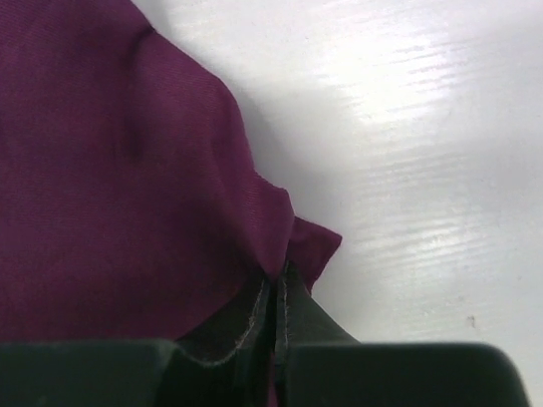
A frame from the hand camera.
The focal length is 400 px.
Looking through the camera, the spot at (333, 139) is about 141mm away.
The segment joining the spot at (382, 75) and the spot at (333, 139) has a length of 27mm.
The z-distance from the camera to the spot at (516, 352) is 151mm.
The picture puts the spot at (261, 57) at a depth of 138mm.
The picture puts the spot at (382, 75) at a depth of 136mm.
